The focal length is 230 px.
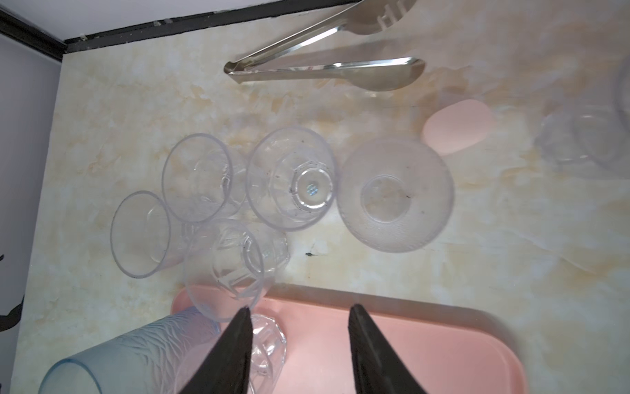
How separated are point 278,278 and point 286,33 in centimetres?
29.7

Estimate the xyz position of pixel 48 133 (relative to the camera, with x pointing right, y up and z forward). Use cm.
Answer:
(-57.1, 12.6, 45.2)

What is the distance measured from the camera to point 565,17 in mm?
230

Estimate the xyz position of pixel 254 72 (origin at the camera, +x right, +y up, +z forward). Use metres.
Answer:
(-0.078, 0.149, 0.284)

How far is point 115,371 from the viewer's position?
17.6 cm

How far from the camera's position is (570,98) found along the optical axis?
22.6 cm

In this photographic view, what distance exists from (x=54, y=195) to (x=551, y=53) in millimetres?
736

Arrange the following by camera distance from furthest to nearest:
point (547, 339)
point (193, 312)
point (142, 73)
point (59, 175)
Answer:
point (59, 175) → point (142, 73) → point (193, 312) → point (547, 339)

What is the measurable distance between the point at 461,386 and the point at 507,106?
0.832 feet

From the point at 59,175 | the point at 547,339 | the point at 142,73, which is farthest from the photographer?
the point at 59,175

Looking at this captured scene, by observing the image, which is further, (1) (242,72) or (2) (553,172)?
(1) (242,72)

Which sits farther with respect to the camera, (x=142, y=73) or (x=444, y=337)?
(x=142, y=73)

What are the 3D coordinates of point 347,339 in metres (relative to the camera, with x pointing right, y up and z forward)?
(0.033, -0.142, 0.260)

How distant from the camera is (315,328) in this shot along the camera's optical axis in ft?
0.88

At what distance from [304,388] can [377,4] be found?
1.306 feet

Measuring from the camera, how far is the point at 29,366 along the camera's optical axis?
384 mm

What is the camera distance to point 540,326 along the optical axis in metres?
0.22

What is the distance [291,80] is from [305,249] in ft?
0.66

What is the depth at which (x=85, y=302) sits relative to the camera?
1.186 feet

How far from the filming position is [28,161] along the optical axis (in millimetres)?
429

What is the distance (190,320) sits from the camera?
0.864ft

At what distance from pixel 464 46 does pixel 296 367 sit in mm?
377
